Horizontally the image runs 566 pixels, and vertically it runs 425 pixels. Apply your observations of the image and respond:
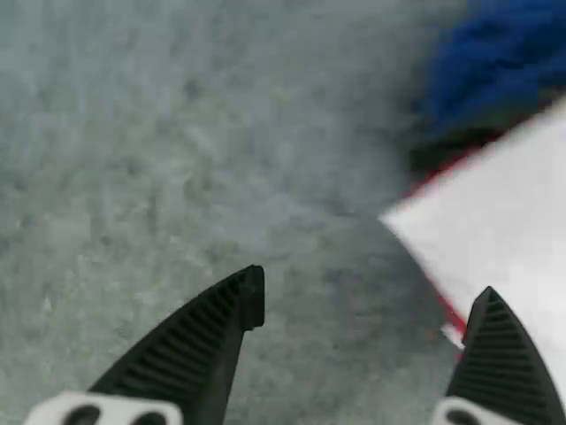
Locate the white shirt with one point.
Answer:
(495,222)

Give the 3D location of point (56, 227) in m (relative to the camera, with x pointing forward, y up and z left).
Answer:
(0.227, -0.008, 0.133)

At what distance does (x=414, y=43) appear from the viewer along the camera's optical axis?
20.7 centimetres

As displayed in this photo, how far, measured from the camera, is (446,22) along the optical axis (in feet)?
0.67

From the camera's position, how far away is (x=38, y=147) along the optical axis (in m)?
0.22

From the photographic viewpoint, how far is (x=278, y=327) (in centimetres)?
24.7

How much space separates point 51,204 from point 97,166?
0.115 feet

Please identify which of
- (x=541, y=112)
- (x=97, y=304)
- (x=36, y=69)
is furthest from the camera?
(x=97, y=304)

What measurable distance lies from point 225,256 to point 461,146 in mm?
139

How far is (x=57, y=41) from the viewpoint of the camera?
0.20 metres

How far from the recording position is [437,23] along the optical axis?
205mm

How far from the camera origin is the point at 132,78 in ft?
0.68

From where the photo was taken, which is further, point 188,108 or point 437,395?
point 437,395

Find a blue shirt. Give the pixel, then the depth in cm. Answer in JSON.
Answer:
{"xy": [500, 57], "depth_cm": 19.1}

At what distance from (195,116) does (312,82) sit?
0.213 ft

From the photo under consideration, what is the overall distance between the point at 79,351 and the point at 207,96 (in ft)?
0.58

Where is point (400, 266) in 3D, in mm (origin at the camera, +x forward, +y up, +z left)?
(237, -32, -65)

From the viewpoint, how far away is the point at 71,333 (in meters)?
0.24
